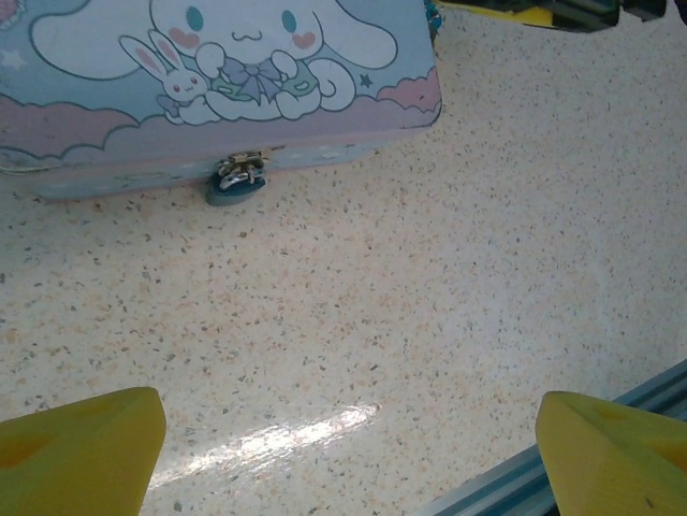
what's the real distance the spot at pixel (x=164, y=350) to the padlock at (x=238, y=183)
[A] 8.9 cm
[B] 4.5 cm
[C] 2.3 cm
A
what's the real distance the spot at pixel (x=323, y=227) to the spot at pixel (x=505, y=281)
[A] 20.8 cm
[B] 14.8 cm
[C] 10.5 cm
[D] 7.5 cm
B
So how far is the spot at pixel (x=113, y=304) from the spot at pixel (x=566, y=41)?
[A] 26.1 cm
[B] 38.6 cm
B
Which has more distance from the camera: the spot at pixel (x=505, y=281) or the padlock at (x=238, y=183)?
[A] the spot at pixel (x=505, y=281)
[B] the padlock at (x=238, y=183)
A
